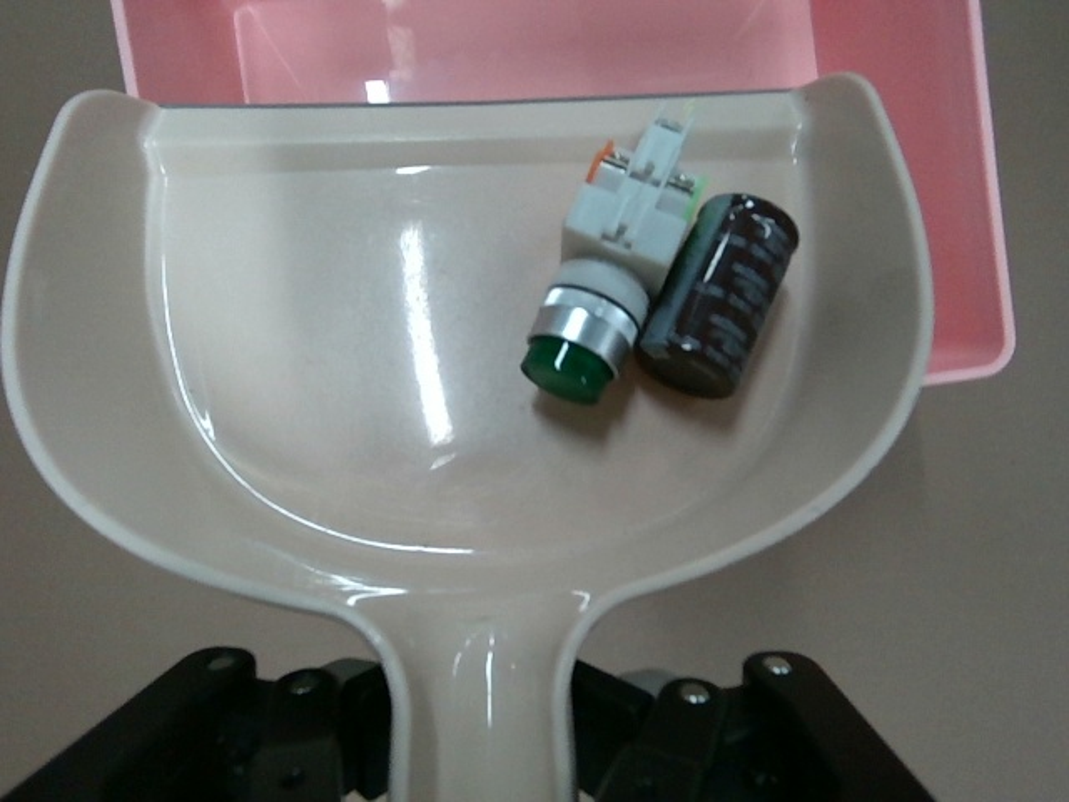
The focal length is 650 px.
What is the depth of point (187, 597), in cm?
33.0
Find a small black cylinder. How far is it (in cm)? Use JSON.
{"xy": [725, 276], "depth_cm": 16.6}
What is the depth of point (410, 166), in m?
0.193
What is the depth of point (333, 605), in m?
0.122
